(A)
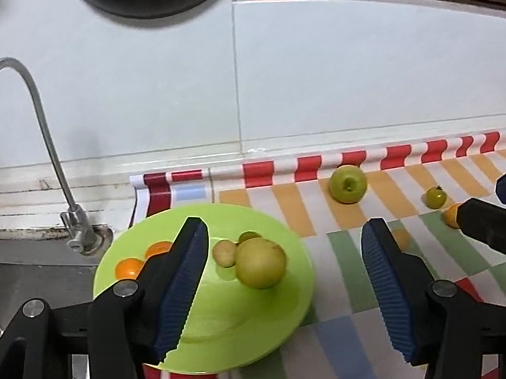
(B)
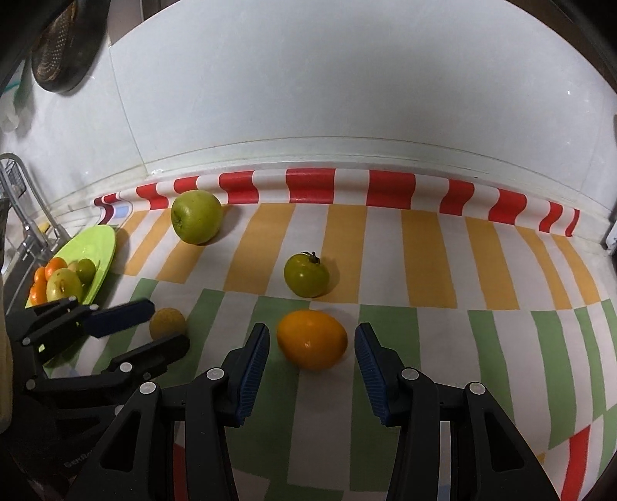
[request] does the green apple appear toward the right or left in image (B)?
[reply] left
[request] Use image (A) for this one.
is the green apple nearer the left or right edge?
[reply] right
